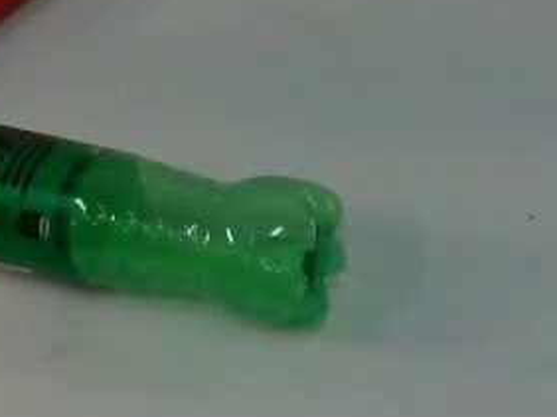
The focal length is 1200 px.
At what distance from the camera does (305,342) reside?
485 mm

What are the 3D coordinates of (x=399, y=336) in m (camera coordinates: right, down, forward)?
(0.049, 0.052, 0.483)

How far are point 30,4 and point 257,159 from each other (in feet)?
0.588

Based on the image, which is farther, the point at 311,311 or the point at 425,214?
the point at 425,214

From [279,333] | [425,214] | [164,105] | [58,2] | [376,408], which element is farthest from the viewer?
[58,2]

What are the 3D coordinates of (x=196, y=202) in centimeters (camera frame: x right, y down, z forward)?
(-3.2, -0.2, 47.8)

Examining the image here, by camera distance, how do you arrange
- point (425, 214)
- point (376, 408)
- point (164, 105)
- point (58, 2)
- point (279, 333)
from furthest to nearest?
1. point (58, 2)
2. point (164, 105)
3. point (425, 214)
4. point (279, 333)
5. point (376, 408)

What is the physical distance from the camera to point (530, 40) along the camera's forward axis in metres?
0.607

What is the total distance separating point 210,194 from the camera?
18.99 inches

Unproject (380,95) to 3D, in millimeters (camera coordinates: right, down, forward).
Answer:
(49, -55, 588)

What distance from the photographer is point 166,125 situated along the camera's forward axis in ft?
1.930

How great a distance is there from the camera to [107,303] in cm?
51.2

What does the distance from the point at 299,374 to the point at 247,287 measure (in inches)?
1.63

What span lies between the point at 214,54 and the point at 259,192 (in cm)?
16.1

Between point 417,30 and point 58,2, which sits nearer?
point 417,30

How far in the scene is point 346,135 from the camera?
571mm

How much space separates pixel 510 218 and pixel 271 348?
123 mm

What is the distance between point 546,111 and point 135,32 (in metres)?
0.218

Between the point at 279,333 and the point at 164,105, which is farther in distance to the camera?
the point at 164,105

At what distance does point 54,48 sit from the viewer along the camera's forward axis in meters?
0.639

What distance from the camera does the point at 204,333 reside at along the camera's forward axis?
1.625 feet

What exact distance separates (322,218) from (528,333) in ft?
0.313

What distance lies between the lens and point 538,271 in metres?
0.499
